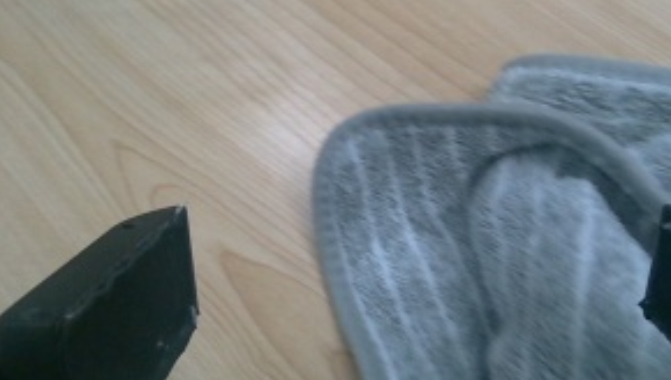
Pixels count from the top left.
Range to pixel (68, 121), in cm? A rough figure will do. Leave out the unit. 23
Range to pixel (468, 130), in cm? A rough figure will do. Leave out the unit. 16
Range to pixel (246, 209), in cm? A rough figure will do. Leave out the unit. 20
Range to pixel (82, 223), in cm? A rough figure will do. Leave out the unit. 21
Range to pixel (338, 239), in cm? A rough figure will do. Leave out the unit. 18
Range to pixel (403, 110), in cm? A rough figure will do. Leave out the unit. 17
